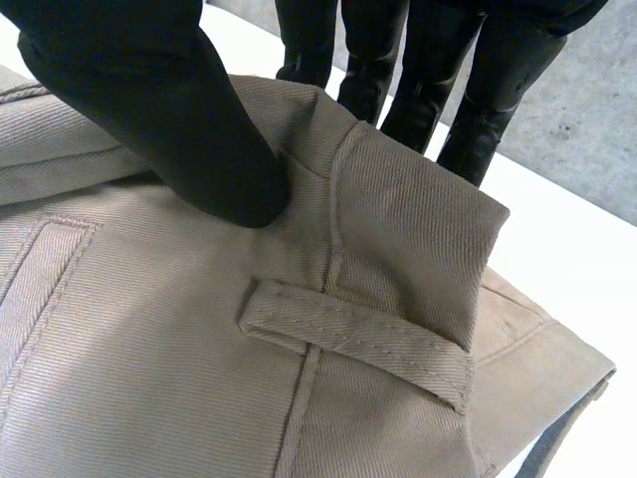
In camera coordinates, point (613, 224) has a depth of 22.1 inches.
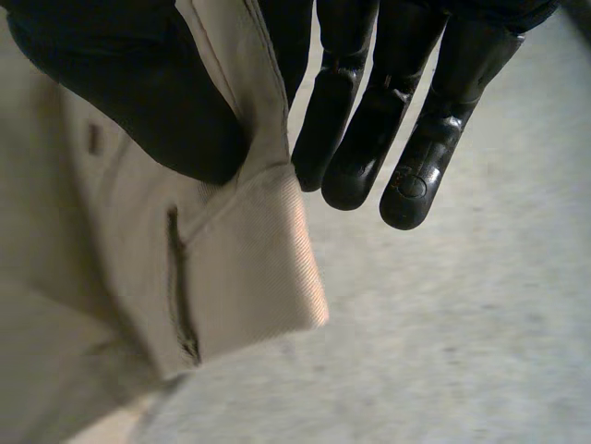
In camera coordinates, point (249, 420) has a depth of 22.2 inches.
